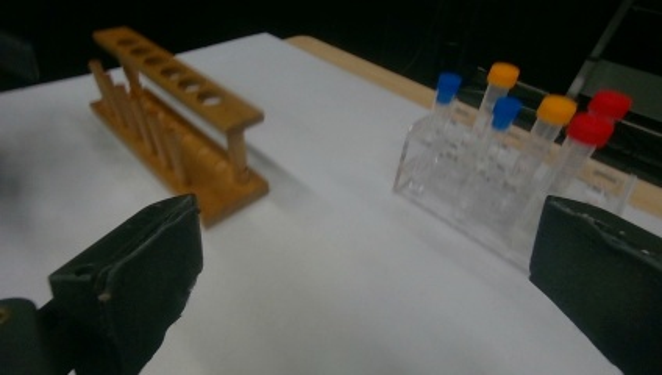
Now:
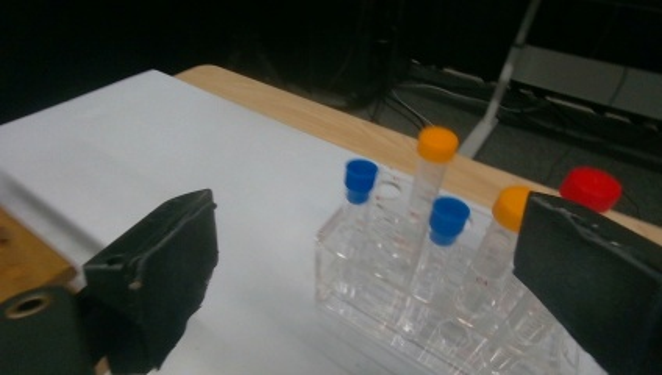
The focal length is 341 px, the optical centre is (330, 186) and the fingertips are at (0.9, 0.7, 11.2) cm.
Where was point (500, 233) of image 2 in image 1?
[543, 126]
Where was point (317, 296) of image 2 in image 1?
[396, 186]
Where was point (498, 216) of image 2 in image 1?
[542, 114]
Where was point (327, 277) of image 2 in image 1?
[407, 166]
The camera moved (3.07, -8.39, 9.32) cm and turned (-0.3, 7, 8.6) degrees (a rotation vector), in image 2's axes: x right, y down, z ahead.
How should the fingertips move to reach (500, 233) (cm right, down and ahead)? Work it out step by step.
Match in image 1: (543, 126)
Lens distortion: small
Without the rotation = (543, 126) rotated by (0.3, -7, -8.6) degrees = (479, 102)
Parallax in y = 102 - 233 = -131 px
Pixels from centre = 102 - 186 = -84 px
Depth = (focal length * move down - pixels from centre * move ahead) / parallax = (341 * (-8.39) - (-84) * 9.32) / (-131) = (-2860.99 - (-782.88)) / (-131) = -2078.11 / (-131) = 15.9 cm
Right of the camera = (x - centre x) * depth / focal length = (500 - 330) * 15.9 / 341 = 7.9 cm
Down from the camera = (y - centre y) * depth / focal length = (233 - 186) * 15.9 / 341 = 2.2 cm
From the fingertips = (right, down, depth) - fingertips = (7.9, 2.2, 15.9) - (0.9, 0.7, 11.2) = (7.0, 1.5, 4.7) cm
Would the fingertips close on that exact spot? no
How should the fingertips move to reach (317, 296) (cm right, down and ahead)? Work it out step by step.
Match in image 1: (396, 186)
Lens distortion: small
Without the rotation = (396, 186) rotated by (0.3, -7, -8.6) degrees = (353, 178)
Parallax in y = 178 - 296 = -118 px
Pixels from centre = 178 - 186 = -8 px
Depth = (focal length * move down - pixels from centre * move ahead) / parallax = (341 * (-8.39) - (-8) * 9.32) / (-118) = (-2860.99 - (-74.56)) / (-118) = -2786.43 / (-118) = 23.6 cm
Right of the camera = (x - centre x) * depth / focal length = (317 - 330) * 23.6 / 341 = -0.9 cm
Down from the camera = (y - centre y) * depth / focal length = (296 - 186) * 23.6 / 341 = 7.6 cm
From the fingertips = (right, down, depth) - fingertips = (-0.9, 7.6, 23.6) - (0.9, 0.7, 11.2) = (-1.8, 6.9, 12.4) cm
Would the fingertips close on that exact spot? no
